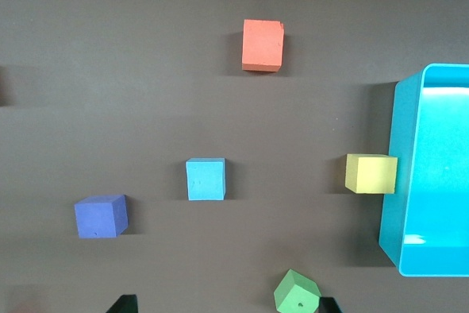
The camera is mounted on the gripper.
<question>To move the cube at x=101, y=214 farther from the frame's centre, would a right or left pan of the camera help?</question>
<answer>Right</answer>
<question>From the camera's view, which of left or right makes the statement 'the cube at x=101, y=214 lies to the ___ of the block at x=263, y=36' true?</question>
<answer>Left</answer>
